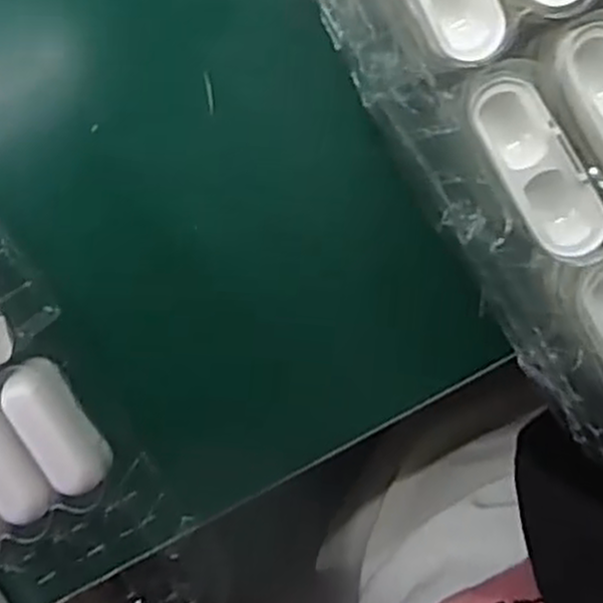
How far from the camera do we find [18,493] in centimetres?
36.4

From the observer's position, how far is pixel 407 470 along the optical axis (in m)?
0.47

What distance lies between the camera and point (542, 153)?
10.74 inches

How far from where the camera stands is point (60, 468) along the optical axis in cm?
35.8

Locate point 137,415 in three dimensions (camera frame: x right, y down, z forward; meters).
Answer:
(-0.080, 0.054, 0.385)

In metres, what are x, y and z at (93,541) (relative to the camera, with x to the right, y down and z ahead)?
(-0.103, 0.116, 0.397)

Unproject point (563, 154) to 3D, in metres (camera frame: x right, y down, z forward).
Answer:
(0.087, -0.050, 0.270)

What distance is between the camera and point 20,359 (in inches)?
14.39

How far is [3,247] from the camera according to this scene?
36.2 centimetres

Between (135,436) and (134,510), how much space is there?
34 millimetres

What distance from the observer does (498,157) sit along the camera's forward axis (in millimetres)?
275

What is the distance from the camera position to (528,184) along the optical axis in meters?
0.28

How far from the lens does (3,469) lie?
0.36 metres
